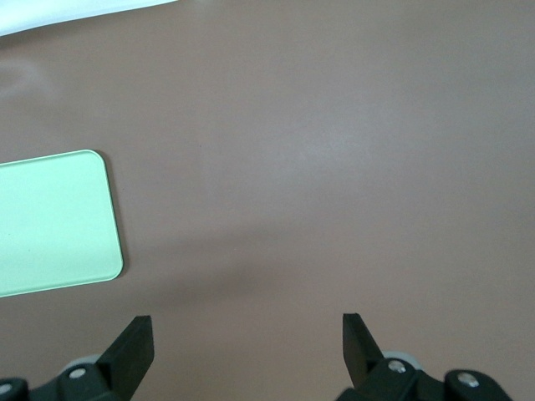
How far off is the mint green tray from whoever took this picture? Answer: Approximately 0.65 m
